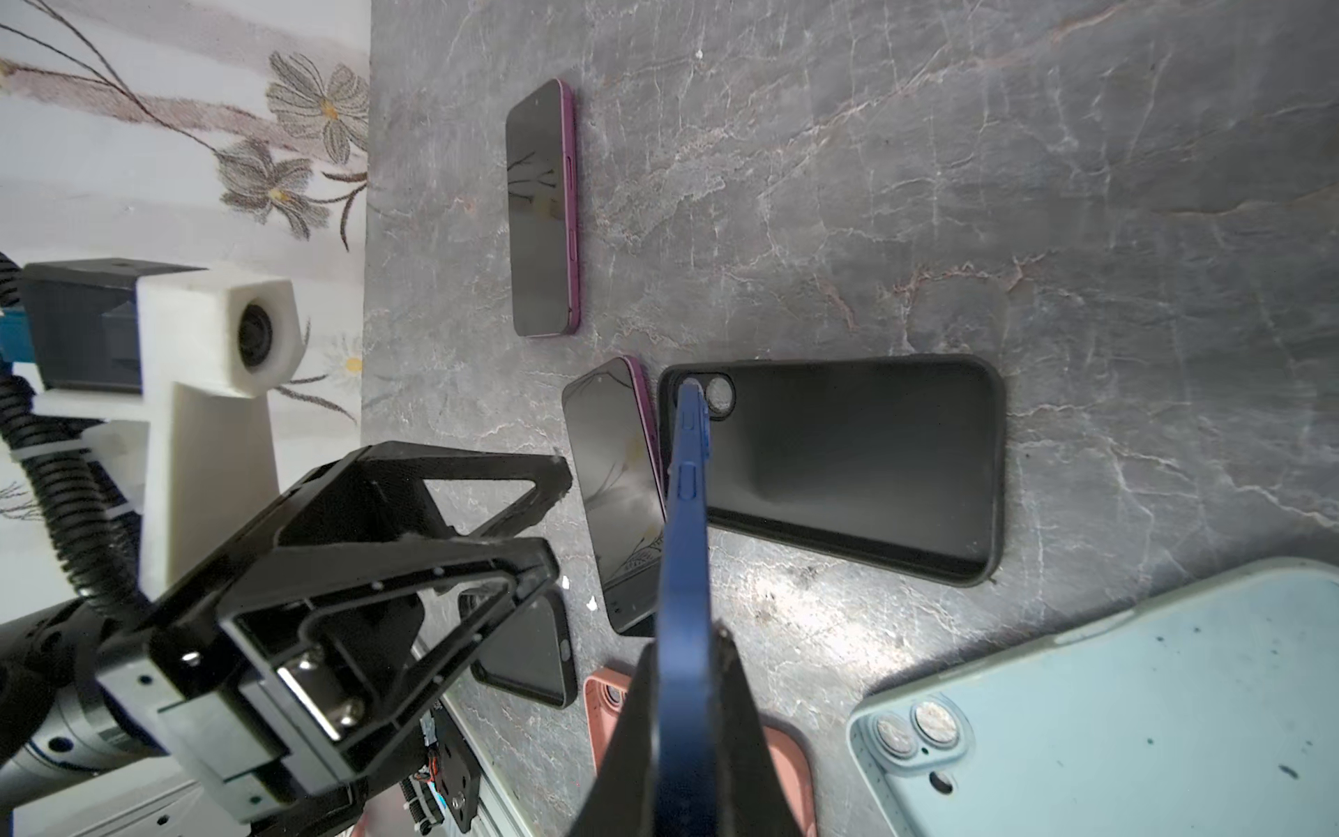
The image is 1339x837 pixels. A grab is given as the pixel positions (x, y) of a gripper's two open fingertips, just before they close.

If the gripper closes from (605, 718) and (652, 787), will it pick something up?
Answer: No

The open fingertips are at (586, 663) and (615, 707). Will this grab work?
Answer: Yes

